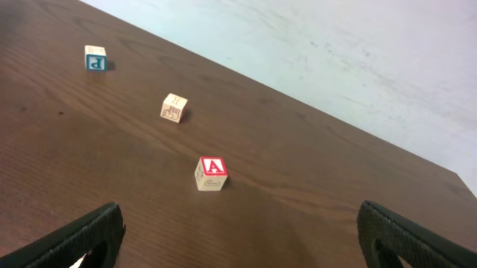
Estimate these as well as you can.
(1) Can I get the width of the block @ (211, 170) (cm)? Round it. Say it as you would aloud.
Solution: Four centimetres
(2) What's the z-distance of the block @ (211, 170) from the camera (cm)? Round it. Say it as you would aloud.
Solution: Twenty-nine centimetres
